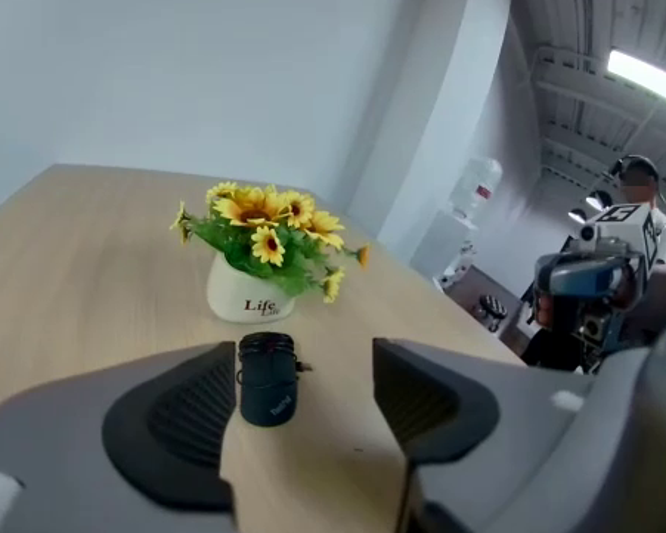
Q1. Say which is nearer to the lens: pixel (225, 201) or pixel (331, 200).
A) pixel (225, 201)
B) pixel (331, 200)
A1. A

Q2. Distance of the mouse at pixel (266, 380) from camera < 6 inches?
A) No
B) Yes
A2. A

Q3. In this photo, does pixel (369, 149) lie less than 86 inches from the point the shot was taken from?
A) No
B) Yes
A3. B

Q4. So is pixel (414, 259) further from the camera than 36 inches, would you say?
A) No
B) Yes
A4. B

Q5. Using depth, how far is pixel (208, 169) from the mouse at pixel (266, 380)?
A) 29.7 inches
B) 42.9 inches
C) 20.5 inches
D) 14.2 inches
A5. A

